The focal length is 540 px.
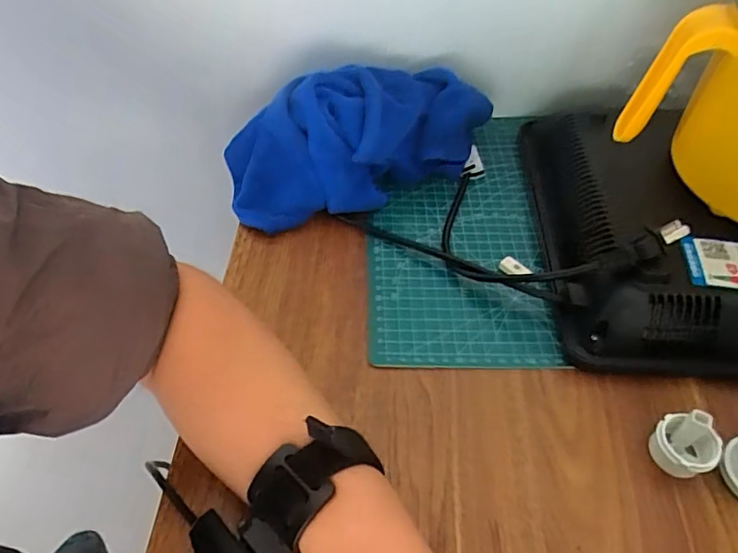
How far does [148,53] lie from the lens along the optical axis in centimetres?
52.5

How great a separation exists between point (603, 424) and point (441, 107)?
292 millimetres

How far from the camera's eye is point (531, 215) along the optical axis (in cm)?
48.3

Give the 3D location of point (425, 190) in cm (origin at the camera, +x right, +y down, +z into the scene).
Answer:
(5.1, -7.9, 49.1)

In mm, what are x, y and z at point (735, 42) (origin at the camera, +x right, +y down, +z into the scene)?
(233, -149, 348)

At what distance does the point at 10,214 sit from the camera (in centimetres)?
23.6

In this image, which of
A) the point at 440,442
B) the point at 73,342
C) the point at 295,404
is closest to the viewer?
the point at 73,342

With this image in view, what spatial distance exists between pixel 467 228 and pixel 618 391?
177 millimetres

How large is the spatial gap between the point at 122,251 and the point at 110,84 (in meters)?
0.400

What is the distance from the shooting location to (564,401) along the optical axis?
0.365 meters

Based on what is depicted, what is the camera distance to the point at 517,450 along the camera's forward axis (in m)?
0.345

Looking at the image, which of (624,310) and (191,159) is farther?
(191,159)

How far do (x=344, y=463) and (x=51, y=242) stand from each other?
16.8 cm

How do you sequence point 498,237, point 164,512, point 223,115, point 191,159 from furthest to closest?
point 191,159
point 223,115
point 498,237
point 164,512

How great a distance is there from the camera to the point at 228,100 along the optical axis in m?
0.551

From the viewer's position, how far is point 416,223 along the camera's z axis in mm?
468

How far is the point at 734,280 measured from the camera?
36.9cm

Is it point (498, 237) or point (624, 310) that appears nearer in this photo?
point (624, 310)

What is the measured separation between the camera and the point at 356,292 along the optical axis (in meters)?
0.424

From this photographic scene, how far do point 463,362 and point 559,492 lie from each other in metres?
0.101

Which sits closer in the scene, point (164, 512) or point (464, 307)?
point (164, 512)

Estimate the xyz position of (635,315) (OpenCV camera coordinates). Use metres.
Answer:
(0.179, 0.026, 0.367)

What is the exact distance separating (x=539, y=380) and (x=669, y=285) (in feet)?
0.343
